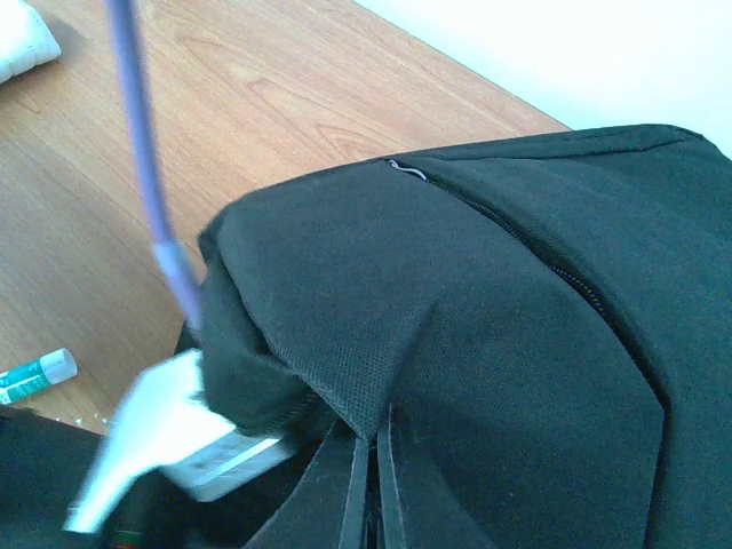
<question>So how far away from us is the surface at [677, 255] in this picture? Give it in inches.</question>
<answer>roughly 12.1 in</answer>
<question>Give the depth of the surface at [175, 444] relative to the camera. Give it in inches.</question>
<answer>roughly 5.4 in</answer>
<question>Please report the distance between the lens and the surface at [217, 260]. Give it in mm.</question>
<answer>roughly 160 mm</answer>
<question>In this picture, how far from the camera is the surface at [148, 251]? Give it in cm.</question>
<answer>roughly 34.7 cm</answer>
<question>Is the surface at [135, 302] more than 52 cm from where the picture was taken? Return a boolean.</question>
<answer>false</answer>
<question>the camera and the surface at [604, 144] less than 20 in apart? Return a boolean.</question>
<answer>true</answer>
